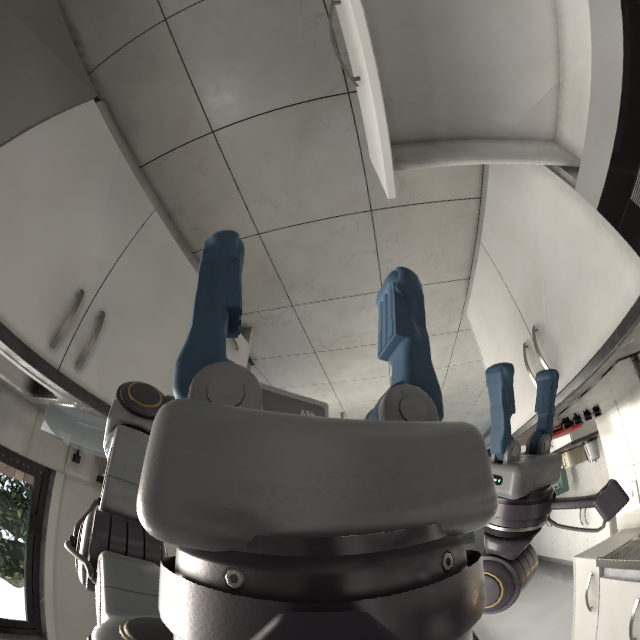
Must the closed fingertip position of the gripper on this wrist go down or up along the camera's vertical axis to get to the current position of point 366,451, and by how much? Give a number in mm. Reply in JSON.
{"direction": "down", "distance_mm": 46}

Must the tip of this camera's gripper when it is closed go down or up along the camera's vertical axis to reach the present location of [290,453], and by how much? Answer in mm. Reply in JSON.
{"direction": "down", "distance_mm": 44}

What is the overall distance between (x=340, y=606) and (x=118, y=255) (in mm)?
1015

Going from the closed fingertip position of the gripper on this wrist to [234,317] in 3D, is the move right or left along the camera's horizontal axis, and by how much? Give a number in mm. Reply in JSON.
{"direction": "left", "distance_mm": 25}

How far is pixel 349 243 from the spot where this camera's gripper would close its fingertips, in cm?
120.8

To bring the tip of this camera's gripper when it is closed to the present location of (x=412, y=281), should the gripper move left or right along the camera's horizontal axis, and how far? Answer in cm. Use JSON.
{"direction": "right", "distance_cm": 4.0}

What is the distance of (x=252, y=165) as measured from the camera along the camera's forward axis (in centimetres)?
97.1

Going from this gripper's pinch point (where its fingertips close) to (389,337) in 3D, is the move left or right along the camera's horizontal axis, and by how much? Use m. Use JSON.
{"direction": "right", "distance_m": 0.026}

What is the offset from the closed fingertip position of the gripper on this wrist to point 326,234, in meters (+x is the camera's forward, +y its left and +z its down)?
(1.116, -0.031, -0.359)

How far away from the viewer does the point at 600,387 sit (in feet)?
1.604

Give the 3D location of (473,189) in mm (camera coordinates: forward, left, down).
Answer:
(1015, -656, -558)

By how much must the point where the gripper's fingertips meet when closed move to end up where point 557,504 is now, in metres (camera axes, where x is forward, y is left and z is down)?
(0.008, -0.180, 0.160)

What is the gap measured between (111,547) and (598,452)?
3.235 meters

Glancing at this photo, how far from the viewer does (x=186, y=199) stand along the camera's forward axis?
3.498ft

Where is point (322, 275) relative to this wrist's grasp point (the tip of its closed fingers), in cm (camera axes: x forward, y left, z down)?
(131.2, -1.5, -20.3)

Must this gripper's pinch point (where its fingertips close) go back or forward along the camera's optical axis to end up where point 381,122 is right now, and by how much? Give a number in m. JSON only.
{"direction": "forward", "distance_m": 0.249}

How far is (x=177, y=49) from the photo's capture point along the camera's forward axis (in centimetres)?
57.1

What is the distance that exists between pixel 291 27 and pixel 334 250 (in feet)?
3.182

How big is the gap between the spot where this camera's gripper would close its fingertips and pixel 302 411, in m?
0.479

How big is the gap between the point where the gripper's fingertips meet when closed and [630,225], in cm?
57.6
